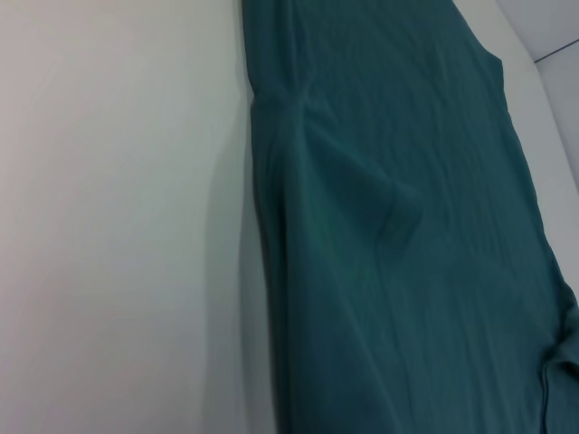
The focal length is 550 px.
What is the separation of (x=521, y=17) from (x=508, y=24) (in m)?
0.038

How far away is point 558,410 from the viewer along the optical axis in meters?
0.448

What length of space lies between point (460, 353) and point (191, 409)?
8.77 inches

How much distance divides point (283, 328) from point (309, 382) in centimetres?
2.3

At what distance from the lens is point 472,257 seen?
1.406 feet

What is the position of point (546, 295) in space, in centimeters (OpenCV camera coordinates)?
(26.1, 7.4, 55.3)

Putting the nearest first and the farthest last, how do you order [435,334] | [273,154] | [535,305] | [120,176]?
[120,176] < [273,154] < [435,334] < [535,305]

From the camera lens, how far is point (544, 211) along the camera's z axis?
720 millimetres

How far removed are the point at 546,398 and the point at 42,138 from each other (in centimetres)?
42.1

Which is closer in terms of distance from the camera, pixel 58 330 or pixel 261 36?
pixel 58 330

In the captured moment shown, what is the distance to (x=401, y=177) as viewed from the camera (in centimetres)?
37.5

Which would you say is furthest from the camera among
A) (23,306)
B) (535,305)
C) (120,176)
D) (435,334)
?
(535,305)

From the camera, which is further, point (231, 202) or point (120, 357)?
point (231, 202)

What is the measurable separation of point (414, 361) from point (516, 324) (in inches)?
7.57

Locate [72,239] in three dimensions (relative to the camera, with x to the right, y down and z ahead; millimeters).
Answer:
(-61, 5, 161)

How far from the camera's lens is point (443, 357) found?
0.325m

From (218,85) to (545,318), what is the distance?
0.413 metres

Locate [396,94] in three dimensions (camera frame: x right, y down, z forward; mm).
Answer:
(88, -98, 430)

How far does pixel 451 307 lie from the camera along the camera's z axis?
36.1 cm

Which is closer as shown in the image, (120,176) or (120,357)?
(120,357)

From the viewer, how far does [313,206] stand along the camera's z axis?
25.3cm

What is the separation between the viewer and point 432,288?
1.139ft

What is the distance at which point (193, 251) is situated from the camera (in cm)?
19.7
